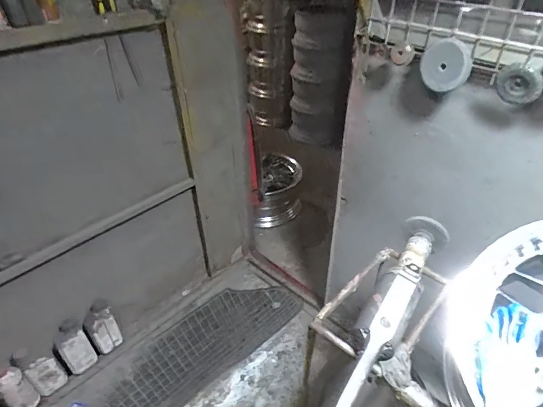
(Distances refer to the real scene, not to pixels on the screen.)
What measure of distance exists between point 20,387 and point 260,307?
84.5cm

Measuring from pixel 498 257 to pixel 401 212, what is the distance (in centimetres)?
46.7

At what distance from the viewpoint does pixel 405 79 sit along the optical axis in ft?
2.940

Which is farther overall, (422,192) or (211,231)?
(211,231)

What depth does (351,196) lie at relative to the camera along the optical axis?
1170mm

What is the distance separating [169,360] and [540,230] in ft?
4.246

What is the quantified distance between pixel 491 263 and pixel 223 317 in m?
1.167

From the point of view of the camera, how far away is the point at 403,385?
61.9 cm

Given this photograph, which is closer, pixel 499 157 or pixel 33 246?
pixel 499 157

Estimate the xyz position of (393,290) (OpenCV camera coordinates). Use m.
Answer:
(0.244, 0.174, 0.716)

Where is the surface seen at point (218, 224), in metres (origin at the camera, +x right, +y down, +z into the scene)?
(-0.280, 0.115, 2.022)

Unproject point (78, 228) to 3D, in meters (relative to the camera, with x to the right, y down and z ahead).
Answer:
(-0.585, 0.080, 1.173)

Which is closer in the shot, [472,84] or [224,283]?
[472,84]

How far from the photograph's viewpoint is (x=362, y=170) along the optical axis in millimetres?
1108

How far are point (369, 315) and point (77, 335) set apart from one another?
3.431 ft

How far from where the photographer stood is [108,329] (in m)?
1.352

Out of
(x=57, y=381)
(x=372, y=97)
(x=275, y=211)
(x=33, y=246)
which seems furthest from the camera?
(x=275, y=211)

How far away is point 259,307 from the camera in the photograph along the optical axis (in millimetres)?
1580

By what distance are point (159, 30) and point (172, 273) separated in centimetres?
84.4

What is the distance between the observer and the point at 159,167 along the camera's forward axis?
1475 millimetres

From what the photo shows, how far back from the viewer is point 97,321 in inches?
51.46

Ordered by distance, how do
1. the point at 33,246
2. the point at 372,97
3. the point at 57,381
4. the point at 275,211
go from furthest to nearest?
the point at 275,211, the point at 57,381, the point at 33,246, the point at 372,97

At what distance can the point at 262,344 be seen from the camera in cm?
146.0
